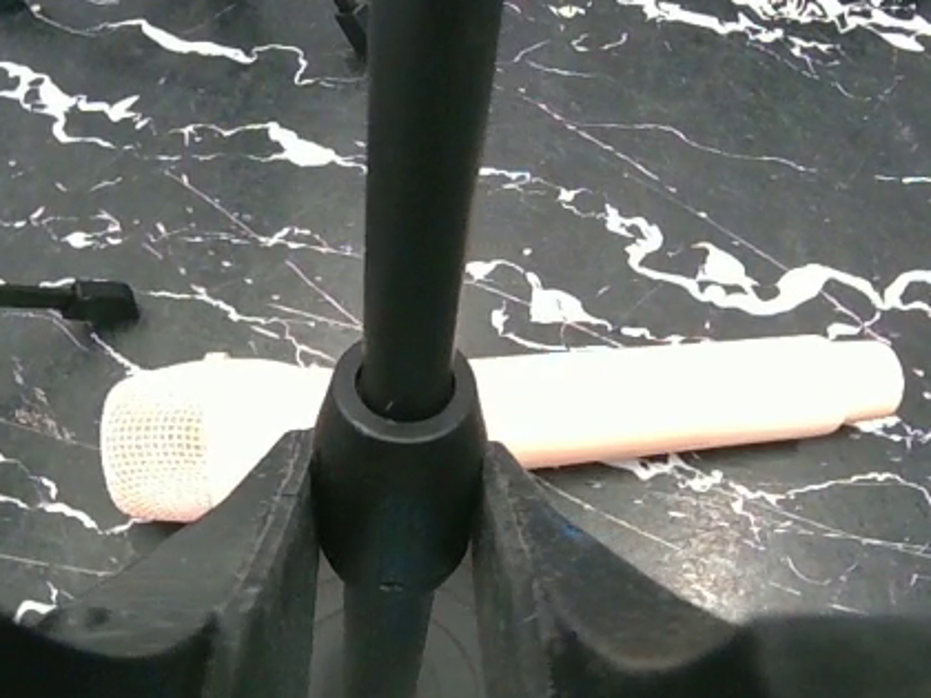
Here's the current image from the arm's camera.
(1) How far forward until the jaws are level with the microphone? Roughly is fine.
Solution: around 0.05 m
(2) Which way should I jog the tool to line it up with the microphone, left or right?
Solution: left
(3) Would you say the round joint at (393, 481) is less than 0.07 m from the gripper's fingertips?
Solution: yep
